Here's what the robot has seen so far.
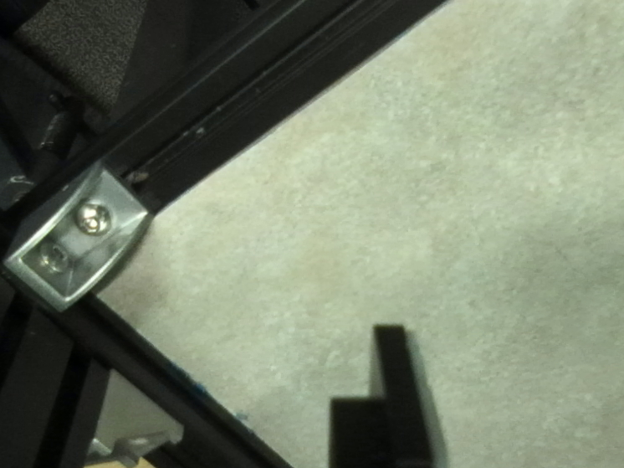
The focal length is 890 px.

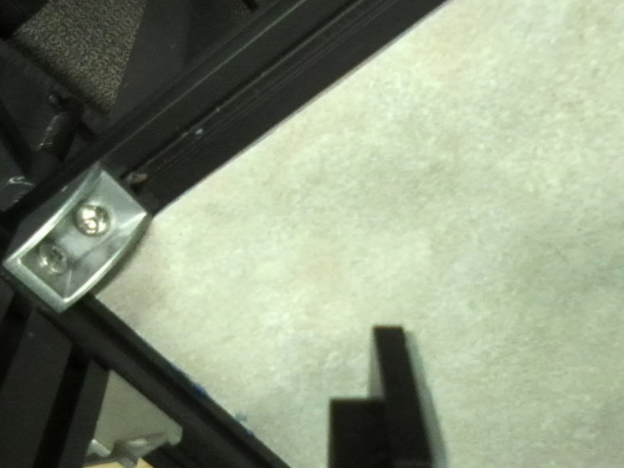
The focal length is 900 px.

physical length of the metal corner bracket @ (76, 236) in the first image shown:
0.035 meters
